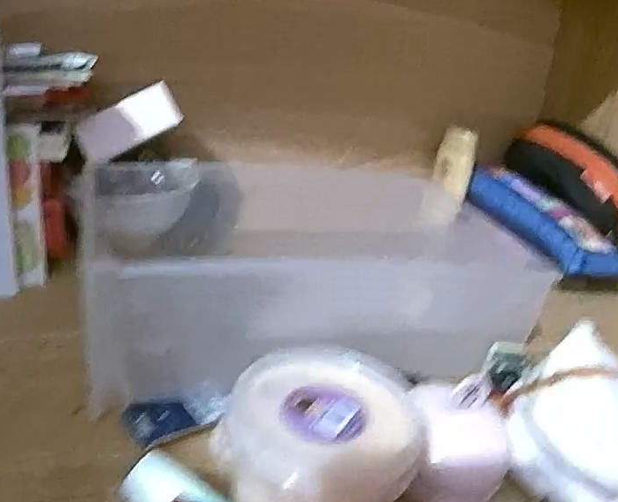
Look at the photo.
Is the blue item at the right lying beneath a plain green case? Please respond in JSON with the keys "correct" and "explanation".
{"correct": false, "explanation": "The item resting above the blue one is black and orange, not plain green."}
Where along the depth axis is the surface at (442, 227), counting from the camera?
About 0.398 m.
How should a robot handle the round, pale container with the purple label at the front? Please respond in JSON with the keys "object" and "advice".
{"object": "round pale container with a purple label", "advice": "Grip it gently around its sides, keep it level, and avoid lifting it by the lid alone, as the lid may come off."}
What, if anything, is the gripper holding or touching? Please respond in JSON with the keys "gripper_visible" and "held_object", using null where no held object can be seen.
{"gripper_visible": false, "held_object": null}
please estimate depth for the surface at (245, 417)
About 0.161 m.
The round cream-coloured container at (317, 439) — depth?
About 0.159 m.
